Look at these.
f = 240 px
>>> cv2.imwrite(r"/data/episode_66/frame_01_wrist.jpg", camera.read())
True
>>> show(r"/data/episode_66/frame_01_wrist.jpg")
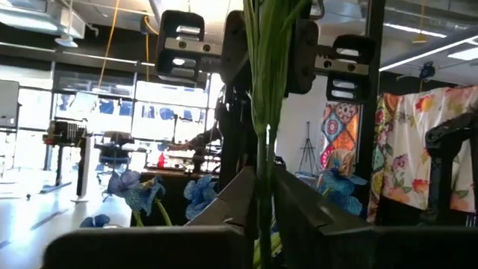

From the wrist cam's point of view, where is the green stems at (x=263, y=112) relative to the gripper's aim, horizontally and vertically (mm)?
left 1, then up 29

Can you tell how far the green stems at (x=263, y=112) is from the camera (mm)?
105

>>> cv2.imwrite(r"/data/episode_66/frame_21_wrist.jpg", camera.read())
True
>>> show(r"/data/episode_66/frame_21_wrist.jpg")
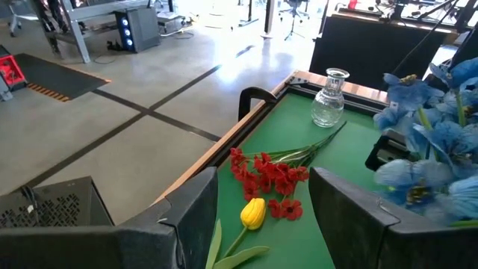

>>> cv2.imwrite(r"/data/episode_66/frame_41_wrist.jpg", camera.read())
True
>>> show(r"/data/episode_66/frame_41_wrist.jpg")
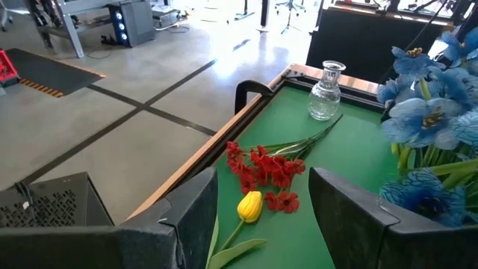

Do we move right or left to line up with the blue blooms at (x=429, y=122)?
right

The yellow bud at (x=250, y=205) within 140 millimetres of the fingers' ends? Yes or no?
No

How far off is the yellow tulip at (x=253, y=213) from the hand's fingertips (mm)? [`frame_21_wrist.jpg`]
279

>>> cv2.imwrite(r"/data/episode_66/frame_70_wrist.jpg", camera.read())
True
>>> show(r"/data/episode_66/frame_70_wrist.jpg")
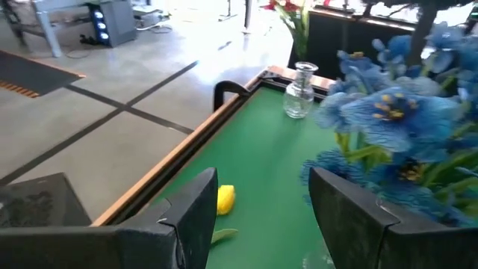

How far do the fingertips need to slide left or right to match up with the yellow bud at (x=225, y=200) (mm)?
left 37

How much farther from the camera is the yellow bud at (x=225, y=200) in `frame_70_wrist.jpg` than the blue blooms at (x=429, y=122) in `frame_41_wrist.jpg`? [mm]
277

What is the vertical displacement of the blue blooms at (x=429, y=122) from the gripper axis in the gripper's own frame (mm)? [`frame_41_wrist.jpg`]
up 22

